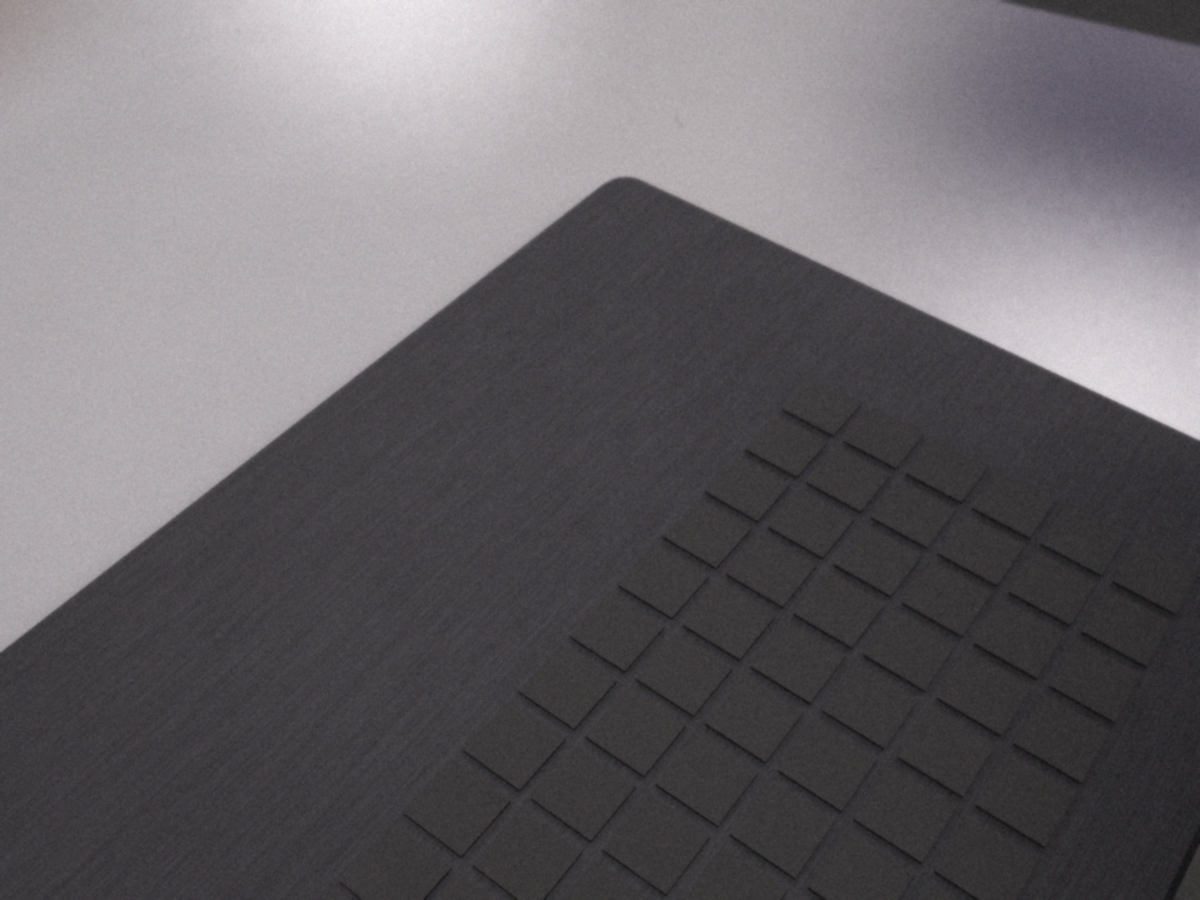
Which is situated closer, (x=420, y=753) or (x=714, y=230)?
(x=420, y=753)

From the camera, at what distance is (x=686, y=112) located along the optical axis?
1.599 ft

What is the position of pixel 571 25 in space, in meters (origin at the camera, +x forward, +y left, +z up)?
(0.526, 0.011, 0.165)

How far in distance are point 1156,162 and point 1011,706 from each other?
25.5 cm

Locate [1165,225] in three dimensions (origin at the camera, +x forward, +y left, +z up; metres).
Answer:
(0.451, -0.189, 0.075)

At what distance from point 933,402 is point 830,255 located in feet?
0.265

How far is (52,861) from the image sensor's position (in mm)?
274

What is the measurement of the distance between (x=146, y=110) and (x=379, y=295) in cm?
13.4

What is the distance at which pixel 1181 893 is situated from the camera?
10.43 inches

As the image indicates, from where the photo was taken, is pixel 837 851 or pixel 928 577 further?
pixel 928 577

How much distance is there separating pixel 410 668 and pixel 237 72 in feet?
0.920

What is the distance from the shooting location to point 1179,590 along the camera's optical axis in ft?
1.082

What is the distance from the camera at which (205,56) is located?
0.503m

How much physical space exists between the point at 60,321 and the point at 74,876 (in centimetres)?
18.7

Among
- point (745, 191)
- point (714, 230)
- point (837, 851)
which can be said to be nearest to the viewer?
point (837, 851)

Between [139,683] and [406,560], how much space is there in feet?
0.220

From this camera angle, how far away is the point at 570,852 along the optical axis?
278mm

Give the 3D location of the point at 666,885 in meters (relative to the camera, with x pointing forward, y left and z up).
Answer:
(0.274, -0.013, -0.088)

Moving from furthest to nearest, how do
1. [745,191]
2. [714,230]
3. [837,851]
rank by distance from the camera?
[745,191] > [714,230] > [837,851]

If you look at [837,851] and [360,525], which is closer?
[837,851]

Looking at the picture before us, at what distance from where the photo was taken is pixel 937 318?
1.302 ft

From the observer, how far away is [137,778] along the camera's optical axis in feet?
0.943

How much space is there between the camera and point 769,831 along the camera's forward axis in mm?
283
